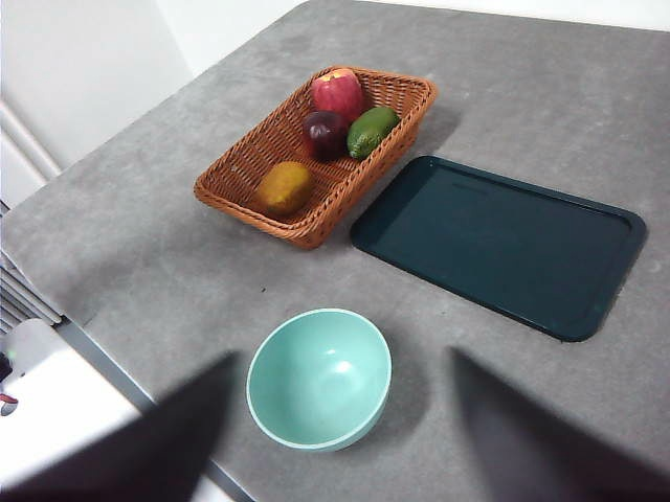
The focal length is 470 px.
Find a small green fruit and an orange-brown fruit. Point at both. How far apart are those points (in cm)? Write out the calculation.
Small green fruit: pixel (372, 130), depth ≈ 56.5 cm
Orange-brown fruit: pixel (284, 187), depth ≈ 53.3 cm
Difference across the image ≈ 12.5 cm
Depth difference = 56.5 − 53.3 = 3.2 cm
Straight-line distance = √(difference across the image² + depth difference²) = √(12.5² + 3.2²) = 12.9 cm
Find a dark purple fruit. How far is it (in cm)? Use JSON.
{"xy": [326, 132], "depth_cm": 57.8}
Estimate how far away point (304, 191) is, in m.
0.54
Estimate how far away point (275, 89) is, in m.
0.80
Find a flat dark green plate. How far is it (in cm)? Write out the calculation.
Position in the image: (503, 244)
Opposite edges: (388, 184), (621, 287)
Apparent size = √((621 − 388)² + (287 − 184)²) = 255 px
Real size ≈ 26.9 cm
Depth = focal length × real size / apparent size = 470 × 26.9 / 255 = 49.6 cm
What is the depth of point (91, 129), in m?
1.37
